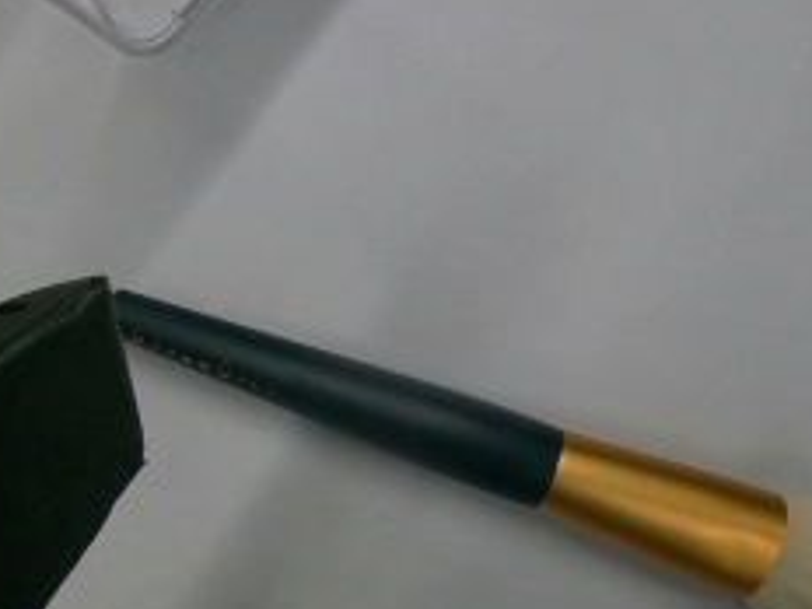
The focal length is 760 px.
**Please, the length of the gold ferrule?**
45 millimetres.

**How wide is the gold ferrule from the gripper's point of view?**
18 millimetres.

**i need the depth for the gold ferrule**
146 millimetres.

**How much is the distance from the makeup brush at pixel (806, 558) to the brush handle at pixel (463, 439)?**
69 millimetres.

